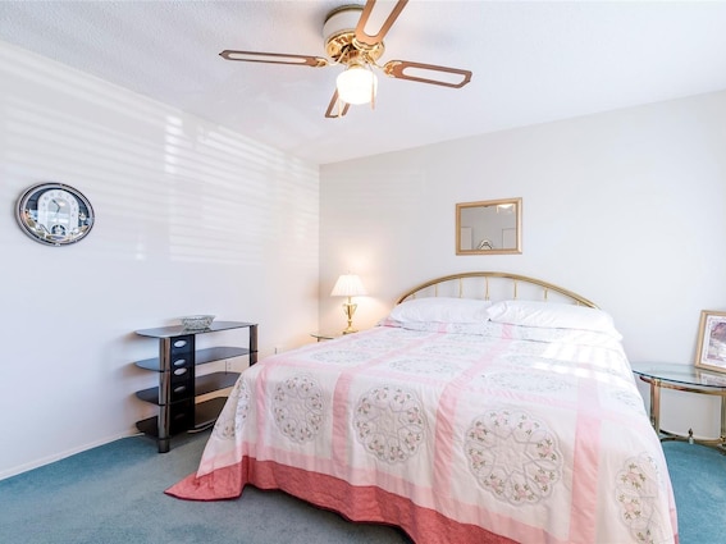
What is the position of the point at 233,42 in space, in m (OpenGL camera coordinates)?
(-0.73, 1.29, -2.07)

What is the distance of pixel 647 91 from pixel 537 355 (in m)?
2.09

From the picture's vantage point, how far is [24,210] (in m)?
2.18

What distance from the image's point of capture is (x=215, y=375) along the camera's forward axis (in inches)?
122

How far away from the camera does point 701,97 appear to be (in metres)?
2.58

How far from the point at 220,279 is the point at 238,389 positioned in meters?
1.55

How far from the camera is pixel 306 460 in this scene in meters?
1.75

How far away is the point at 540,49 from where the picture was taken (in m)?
2.08

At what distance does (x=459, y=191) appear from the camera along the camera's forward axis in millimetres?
3504

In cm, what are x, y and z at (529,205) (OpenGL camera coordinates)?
(146, 59, -318)

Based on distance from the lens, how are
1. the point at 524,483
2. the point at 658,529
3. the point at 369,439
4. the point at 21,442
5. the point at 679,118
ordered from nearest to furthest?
the point at 658,529
the point at 524,483
the point at 369,439
the point at 21,442
the point at 679,118

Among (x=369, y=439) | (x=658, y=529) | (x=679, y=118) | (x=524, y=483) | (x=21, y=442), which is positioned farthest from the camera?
(x=679, y=118)

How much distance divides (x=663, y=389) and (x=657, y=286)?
780 millimetres

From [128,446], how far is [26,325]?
3.29 feet

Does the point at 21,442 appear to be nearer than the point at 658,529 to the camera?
No

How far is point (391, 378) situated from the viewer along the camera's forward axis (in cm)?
168

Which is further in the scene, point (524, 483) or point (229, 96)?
point (229, 96)

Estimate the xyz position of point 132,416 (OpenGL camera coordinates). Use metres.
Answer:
(-1.68, -1.06, -2.70)

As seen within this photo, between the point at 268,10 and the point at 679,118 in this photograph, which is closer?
the point at 268,10

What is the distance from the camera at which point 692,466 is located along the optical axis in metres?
2.19

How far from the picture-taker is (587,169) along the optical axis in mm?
2964

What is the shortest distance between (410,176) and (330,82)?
1.50m

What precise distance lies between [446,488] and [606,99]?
9.49 ft
